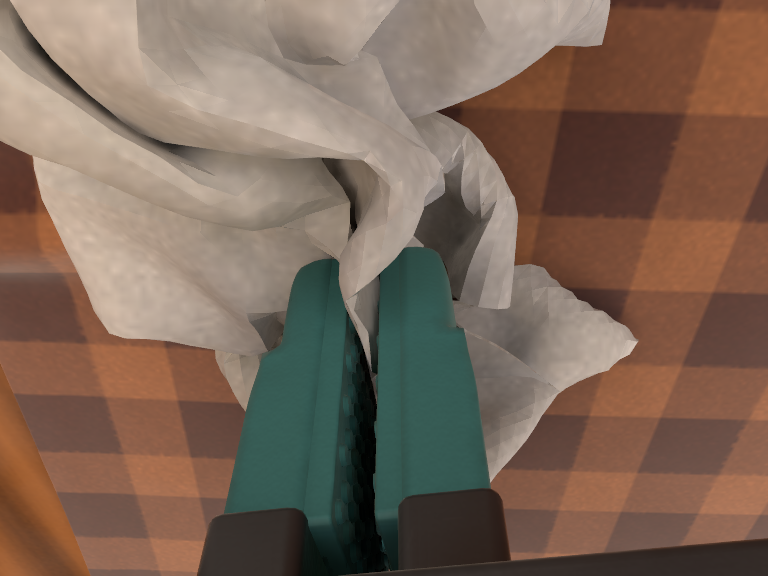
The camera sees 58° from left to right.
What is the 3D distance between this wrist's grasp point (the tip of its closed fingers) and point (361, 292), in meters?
0.028

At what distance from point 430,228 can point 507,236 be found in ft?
0.080

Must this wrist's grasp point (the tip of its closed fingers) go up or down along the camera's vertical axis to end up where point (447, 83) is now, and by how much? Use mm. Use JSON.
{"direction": "up", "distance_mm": 40}

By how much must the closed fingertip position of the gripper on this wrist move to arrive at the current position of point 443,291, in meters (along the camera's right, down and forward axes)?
(0.009, -0.008, -0.022)

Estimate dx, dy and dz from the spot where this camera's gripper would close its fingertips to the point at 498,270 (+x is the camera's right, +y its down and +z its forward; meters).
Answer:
(0.024, -0.012, 0.015)

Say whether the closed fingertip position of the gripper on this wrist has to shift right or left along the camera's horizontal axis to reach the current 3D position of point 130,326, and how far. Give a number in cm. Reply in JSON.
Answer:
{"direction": "left", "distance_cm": 4.9}

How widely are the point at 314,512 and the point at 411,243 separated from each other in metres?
0.056

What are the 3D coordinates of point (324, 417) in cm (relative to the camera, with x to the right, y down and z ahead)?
(-0.8, 1.7, 9.1)

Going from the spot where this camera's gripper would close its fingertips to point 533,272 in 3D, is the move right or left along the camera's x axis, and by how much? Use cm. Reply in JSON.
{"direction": "right", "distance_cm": 3.8}

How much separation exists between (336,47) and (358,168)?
0.020 metres

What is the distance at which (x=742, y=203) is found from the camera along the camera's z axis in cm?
16.9

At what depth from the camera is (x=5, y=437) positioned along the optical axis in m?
0.226

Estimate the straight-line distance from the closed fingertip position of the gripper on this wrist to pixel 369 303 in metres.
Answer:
0.024

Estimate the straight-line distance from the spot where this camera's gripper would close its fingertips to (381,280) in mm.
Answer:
21

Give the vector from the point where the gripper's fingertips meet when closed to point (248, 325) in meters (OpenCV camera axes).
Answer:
(-0.026, -0.001, 0.001)

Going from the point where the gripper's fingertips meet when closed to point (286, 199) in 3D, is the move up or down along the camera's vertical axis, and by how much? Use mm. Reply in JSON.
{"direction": "up", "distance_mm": 20}

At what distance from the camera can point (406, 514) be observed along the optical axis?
76 mm

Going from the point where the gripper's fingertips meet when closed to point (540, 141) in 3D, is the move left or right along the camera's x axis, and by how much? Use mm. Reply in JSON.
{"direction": "right", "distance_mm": 35}

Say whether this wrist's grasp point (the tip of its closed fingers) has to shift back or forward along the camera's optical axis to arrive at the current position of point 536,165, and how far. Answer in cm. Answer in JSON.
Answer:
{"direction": "forward", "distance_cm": 3.2}

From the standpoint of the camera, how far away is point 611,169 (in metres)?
0.164
